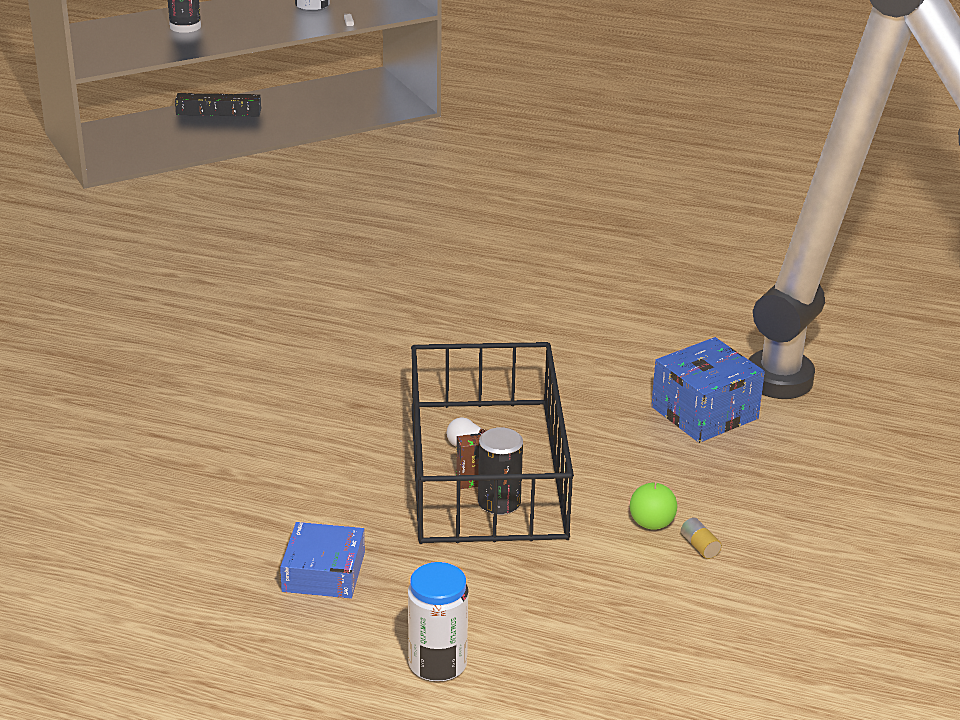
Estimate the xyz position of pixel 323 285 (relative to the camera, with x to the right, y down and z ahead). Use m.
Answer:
(-0.289, -0.138, 3.220)

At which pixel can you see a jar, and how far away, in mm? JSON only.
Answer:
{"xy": [437, 621], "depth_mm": 2281}

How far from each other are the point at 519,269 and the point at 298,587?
0.994 metres

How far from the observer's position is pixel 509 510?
2.648m

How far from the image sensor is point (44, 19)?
11.410 feet

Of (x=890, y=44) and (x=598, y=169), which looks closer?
(x=890, y=44)

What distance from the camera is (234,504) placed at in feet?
8.740

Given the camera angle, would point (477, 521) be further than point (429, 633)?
Yes

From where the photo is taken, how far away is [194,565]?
8.338 ft

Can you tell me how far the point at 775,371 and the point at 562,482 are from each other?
1.575ft

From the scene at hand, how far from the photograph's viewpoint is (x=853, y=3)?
175.20 inches

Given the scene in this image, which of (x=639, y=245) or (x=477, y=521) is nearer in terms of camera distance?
(x=477, y=521)

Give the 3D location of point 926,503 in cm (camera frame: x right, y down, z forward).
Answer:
(69.0, 22.2, 269.5)

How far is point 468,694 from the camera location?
232.7 cm

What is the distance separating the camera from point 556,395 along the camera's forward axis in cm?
270.9

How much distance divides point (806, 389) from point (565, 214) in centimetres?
73.8

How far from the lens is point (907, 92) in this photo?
13.097ft

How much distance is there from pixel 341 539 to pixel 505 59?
188.0 centimetres
